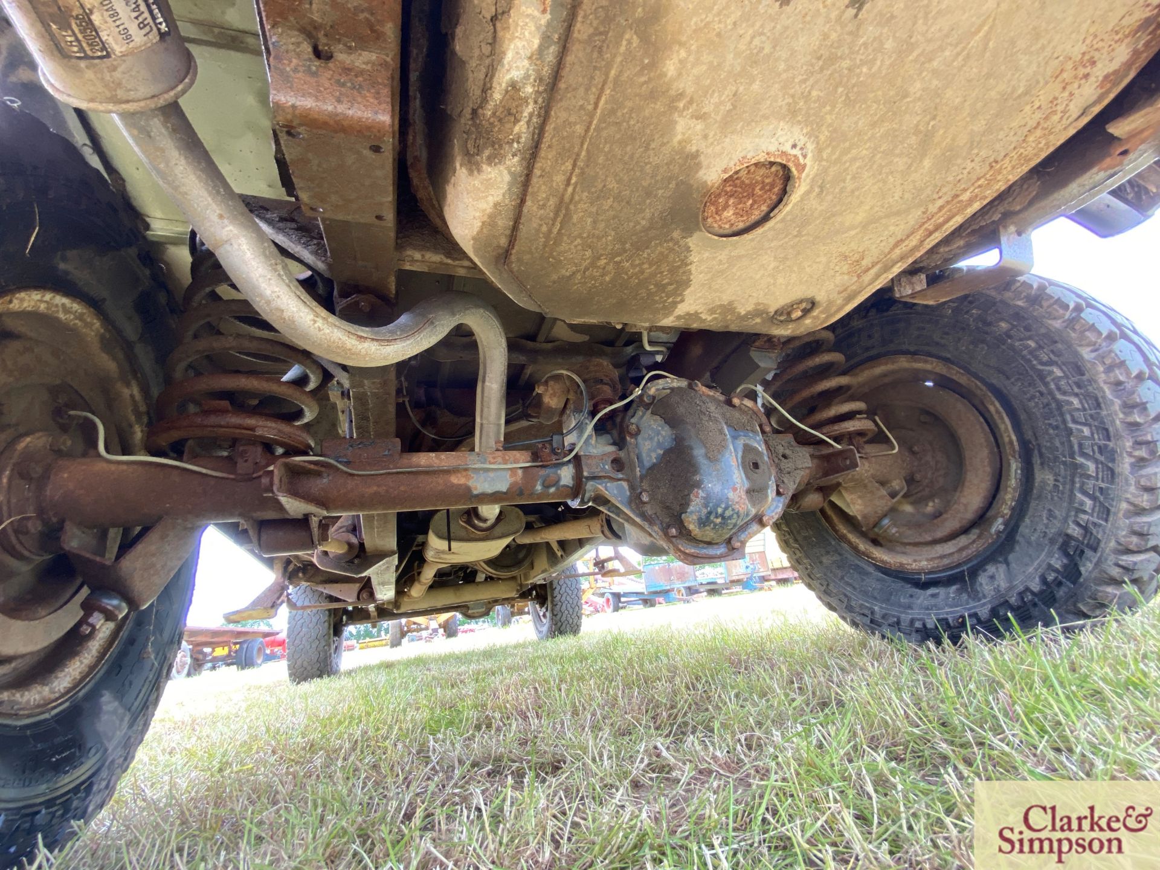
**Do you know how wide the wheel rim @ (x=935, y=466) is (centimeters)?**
Around 37.7 centimeters across.

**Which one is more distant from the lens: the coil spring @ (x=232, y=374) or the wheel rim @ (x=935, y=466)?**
I'd go with the wheel rim.

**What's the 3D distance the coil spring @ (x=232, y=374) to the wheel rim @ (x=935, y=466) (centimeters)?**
Looks like 115.8 centimeters.

